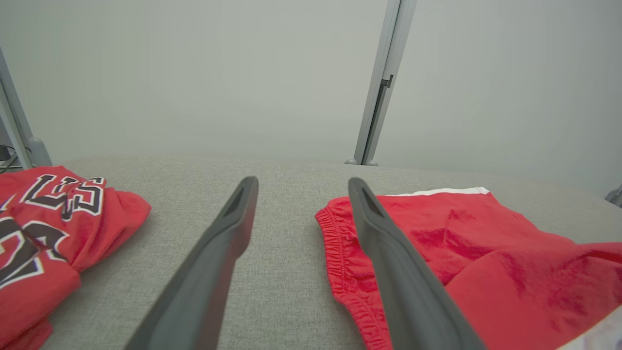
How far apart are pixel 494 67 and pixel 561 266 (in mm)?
638

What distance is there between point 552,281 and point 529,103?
2.401 ft

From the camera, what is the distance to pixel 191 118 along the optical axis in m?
0.669

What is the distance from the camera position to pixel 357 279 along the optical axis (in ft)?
0.683

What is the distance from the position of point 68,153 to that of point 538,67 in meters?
1.414

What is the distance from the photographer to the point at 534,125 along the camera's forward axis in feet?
2.392

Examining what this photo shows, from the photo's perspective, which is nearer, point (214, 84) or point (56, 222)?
point (56, 222)

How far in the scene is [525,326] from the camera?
17.9 centimetres

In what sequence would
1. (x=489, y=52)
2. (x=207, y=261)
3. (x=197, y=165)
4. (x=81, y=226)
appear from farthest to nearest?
(x=489, y=52) → (x=197, y=165) → (x=81, y=226) → (x=207, y=261)

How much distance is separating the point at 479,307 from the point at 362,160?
606mm

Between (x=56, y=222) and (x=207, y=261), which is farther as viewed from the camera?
(x=56, y=222)

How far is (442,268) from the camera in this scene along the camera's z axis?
21.5 cm

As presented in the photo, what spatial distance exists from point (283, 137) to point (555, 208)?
0.615 meters

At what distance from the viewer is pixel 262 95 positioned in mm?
649

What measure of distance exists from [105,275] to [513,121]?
0.995 metres

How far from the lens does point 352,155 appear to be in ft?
2.479

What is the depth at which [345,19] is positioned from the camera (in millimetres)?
573

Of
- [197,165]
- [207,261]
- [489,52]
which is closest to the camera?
[207,261]

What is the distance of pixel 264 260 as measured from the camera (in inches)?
9.01

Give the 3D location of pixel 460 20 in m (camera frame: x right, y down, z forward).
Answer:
(0.382, -0.378, 0.582)

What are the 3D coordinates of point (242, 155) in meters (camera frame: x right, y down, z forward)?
(-0.209, -0.041, 0.732)

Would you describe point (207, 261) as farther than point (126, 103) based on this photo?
No

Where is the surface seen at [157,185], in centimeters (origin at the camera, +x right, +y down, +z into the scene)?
(-21.0, 2.3, 32.5)
